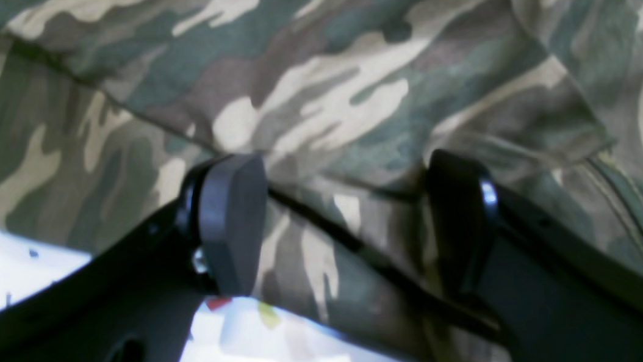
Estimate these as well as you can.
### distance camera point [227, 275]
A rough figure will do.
8cm

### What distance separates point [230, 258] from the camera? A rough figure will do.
8cm

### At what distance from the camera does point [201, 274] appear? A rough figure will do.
9cm

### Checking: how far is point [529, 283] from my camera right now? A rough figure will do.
7cm

